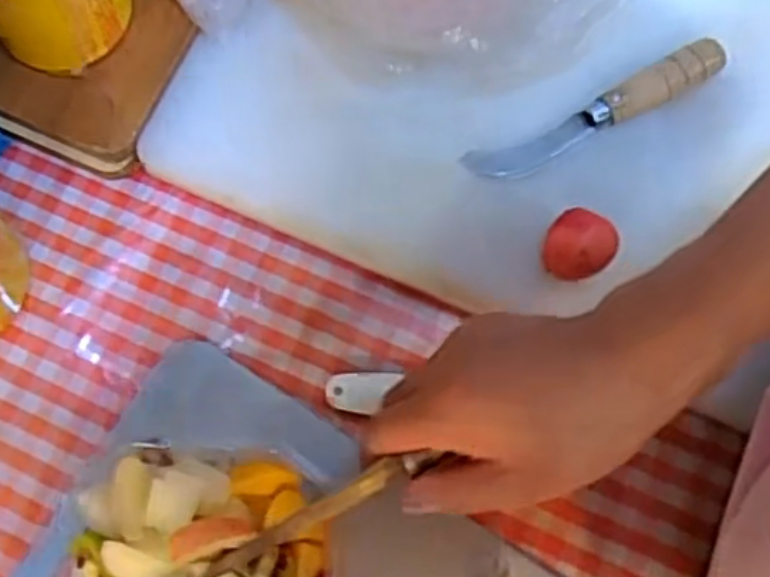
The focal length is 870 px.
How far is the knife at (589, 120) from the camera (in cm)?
55.9
